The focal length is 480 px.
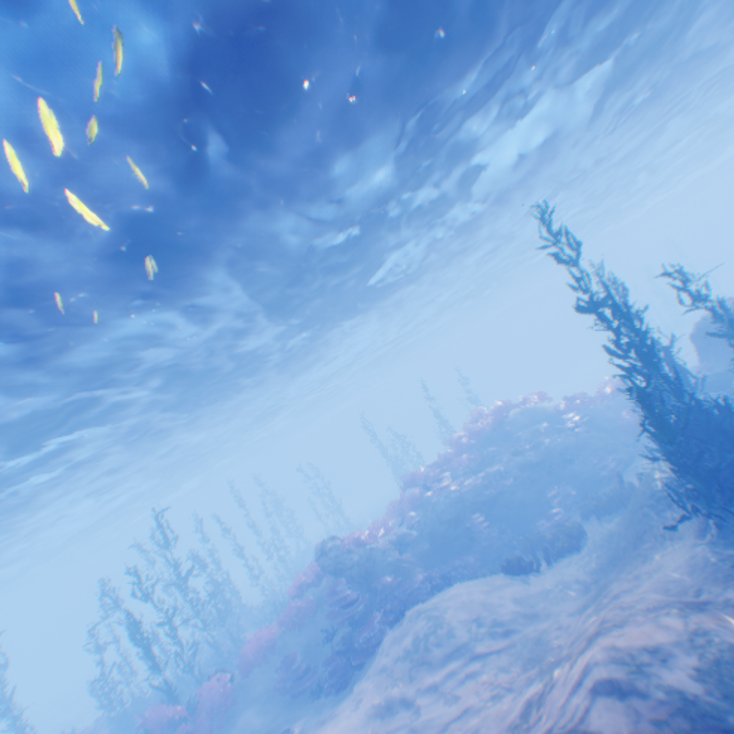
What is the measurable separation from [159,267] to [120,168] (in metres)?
3.77

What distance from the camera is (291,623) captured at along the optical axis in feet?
56.9

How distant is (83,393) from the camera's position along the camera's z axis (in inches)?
659

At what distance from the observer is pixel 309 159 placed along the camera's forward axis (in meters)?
11.7

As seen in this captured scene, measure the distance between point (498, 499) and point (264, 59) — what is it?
16956mm

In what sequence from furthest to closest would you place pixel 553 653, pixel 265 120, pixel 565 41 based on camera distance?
pixel 565 41, pixel 265 120, pixel 553 653

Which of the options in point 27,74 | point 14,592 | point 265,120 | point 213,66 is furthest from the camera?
point 14,592

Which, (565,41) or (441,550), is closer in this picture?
(565,41)

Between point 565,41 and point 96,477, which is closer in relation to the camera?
point 565,41

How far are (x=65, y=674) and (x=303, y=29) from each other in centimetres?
7820

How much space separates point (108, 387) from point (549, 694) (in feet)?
54.9

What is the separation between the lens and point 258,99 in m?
9.15

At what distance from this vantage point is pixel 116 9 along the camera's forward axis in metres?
6.45

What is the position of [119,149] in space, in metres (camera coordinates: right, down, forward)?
(-4.25, -3.71, 8.41)

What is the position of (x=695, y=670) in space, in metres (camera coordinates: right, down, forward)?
(3.59, 3.32, 5.07)

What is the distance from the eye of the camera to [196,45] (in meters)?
7.52

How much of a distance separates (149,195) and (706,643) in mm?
11512

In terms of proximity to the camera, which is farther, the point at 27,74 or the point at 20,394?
the point at 20,394

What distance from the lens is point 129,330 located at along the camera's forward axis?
14.5 meters

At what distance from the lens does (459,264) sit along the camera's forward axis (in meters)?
30.3

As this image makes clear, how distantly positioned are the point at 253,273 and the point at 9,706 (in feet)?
68.8

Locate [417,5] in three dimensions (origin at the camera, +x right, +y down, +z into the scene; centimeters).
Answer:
(93, -667, 924)

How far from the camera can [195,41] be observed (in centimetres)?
744
